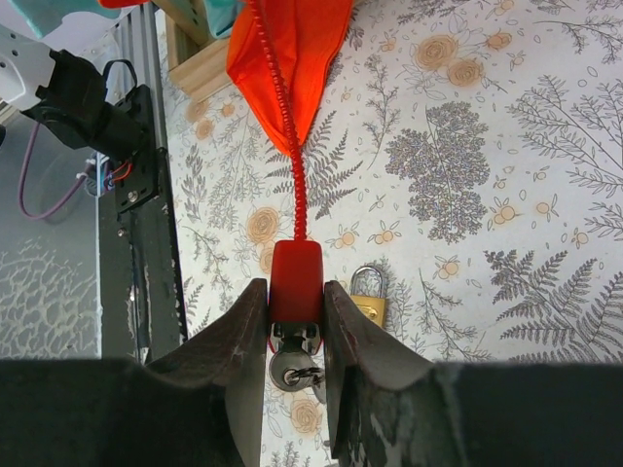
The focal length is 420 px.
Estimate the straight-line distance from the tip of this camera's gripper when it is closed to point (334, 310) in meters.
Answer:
0.04

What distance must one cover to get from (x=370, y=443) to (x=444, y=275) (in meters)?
0.29

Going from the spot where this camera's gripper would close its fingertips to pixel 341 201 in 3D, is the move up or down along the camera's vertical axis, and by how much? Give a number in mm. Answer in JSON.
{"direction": "up", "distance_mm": 50}

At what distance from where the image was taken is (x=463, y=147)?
1.189 ft

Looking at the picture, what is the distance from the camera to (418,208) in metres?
0.36

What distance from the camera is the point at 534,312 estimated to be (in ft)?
0.98

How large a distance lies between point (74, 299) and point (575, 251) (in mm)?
556

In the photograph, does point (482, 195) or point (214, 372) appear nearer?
point (214, 372)

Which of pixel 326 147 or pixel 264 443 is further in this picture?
pixel 326 147

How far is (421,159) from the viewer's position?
37.8cm

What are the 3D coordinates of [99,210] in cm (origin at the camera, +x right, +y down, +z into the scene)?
(-29.4, -3.2, 57.3)

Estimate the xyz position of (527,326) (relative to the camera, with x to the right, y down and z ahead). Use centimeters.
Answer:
(15.2, 6.5, 29.9)

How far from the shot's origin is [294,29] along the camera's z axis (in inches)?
18.17

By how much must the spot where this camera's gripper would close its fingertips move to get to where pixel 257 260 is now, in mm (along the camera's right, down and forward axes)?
(-50, 7, 276)

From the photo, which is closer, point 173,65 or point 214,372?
point 214,372

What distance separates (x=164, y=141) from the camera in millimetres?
566

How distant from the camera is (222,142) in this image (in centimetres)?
50.4

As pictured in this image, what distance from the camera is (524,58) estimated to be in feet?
1.19

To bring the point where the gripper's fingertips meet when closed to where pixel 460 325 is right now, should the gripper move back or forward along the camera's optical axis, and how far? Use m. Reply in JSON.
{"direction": "forward", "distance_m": 0.169}

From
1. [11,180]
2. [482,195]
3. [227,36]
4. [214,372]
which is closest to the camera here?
[214,372]

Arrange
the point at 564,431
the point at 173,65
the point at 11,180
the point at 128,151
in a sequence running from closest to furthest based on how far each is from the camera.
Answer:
1. the point at 564,431
2. the point at 173,65
3. the point at 128,151
4. the point at 11,180

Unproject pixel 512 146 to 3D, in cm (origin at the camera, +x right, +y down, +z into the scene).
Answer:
(16.2, -7.0, 34.4)

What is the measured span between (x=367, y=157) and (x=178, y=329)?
0.27m

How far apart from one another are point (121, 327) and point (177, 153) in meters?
0.23

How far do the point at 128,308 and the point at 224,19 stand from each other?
0.36 m

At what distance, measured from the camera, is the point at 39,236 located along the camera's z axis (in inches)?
24.71

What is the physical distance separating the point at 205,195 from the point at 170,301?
0.13 metres
